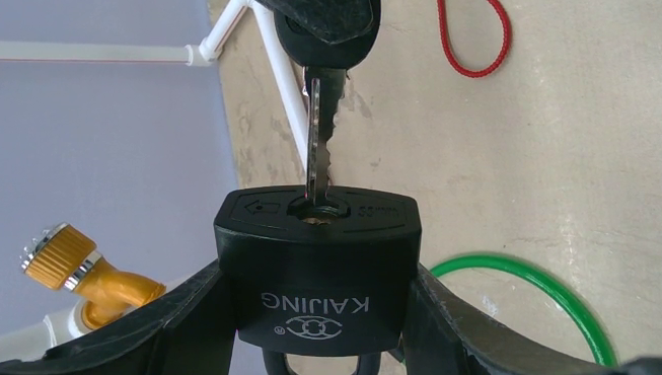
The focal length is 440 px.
<question>Based on this photo, what's the distance between pixel (389, 182) and pixel (495, 2), in cm? Leave out the unit.</question>
<answer>20.6</answer>
<question>Based on this photo, what's the distance between pixel (175, 269) and pixel (572, 333), in cm? Leave out the unit.</question>
<answer>58.0</answer>
<question>Based on this photo, what's the distance between pixel (536, 267) and pixel (229, 7), in cm? Leave out the unit.</question>
<answer>53.0</answer>
<question>Report the depth value at pixel (50, 124). Measure in cm. Leave out the unit.</question>
<answer>61.7</answer>
<question>Does pixel (229, 7) or pixel (495, 2) sit farther from the camera?</question>
<answer>pixel (229, 7)</answer>
<question>Say the depth of pixel (572, 333). Measure in cm. Leave out the unit.</question>
<answer>34.9</answer>
